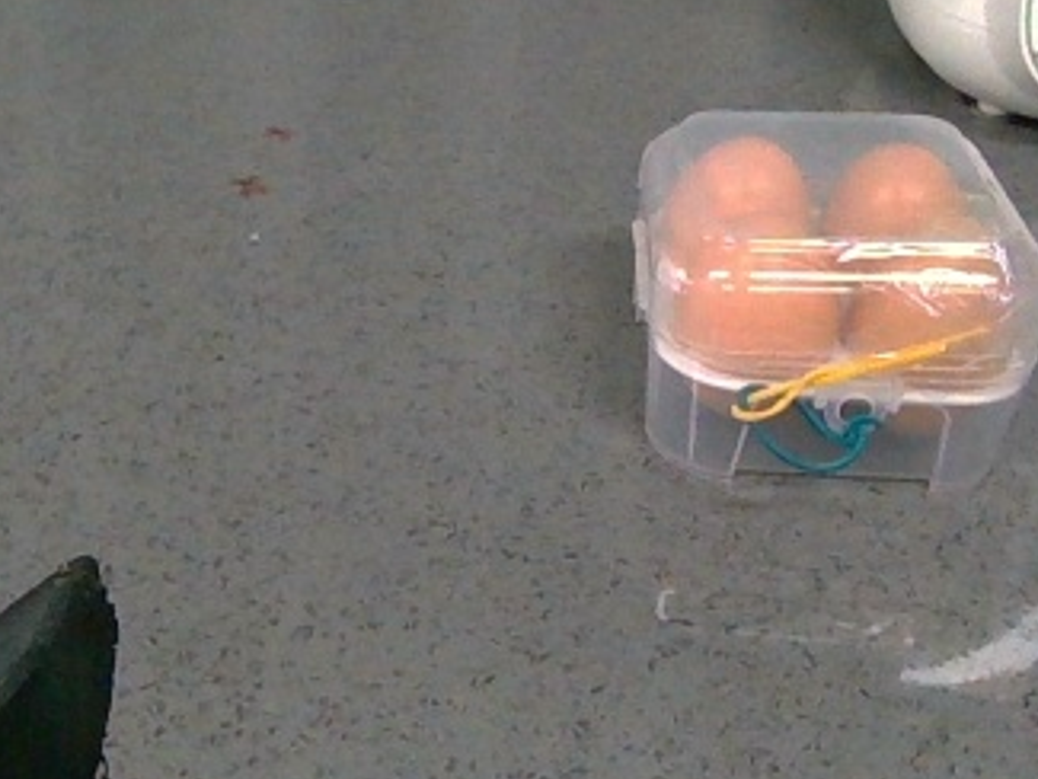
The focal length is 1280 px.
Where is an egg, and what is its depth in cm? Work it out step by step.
Location: (899, 189)
Endpoints: (835, 191), (962, 191)
Span in the image = 962 - 835 = 127 px
Real span: about 3.4 cm
Depth = focal length * real span / span in the image = 1280 * 3.4 / 127 = 34.3 cm
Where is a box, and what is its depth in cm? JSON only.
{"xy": [835, 263], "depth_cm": 30.7}
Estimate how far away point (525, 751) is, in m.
0.254
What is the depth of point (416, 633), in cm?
28.0
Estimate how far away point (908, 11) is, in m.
0.556
